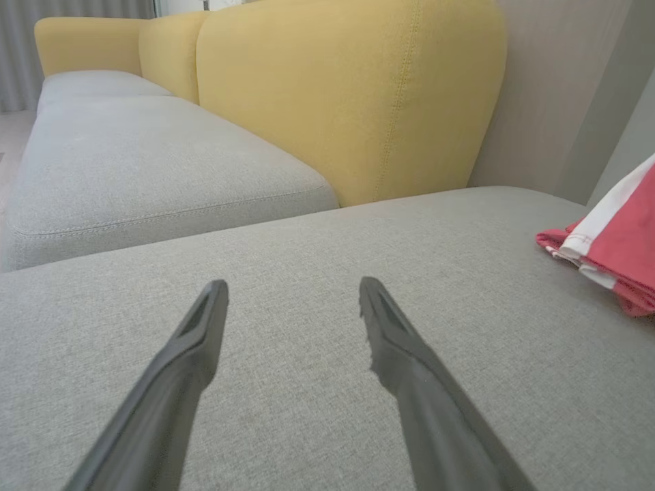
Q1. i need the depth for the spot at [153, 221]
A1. The spot at [153, 221] lies at roughly 0.47 m from the camera.

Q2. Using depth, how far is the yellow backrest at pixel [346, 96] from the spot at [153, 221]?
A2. The actual distance between the yellow backrest at pixel [346, 96] and the spot at [153, 221] is close to 0.43 m.

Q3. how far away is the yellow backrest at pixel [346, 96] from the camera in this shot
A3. From where the picture was taken, the yellow backrest at pixel [346, 96] is about 0.66 m away.

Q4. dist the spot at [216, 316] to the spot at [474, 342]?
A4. The real-world distance between the spot at [216, 316] and the spot at [474, 342] is approximately 0.21 m.

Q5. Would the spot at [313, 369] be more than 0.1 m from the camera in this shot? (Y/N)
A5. Y

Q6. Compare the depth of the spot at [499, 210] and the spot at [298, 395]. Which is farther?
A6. Seen from the camera, of the spot at [499, 210] and the spot at [298, 395] the further one is the spot at [499, 210].

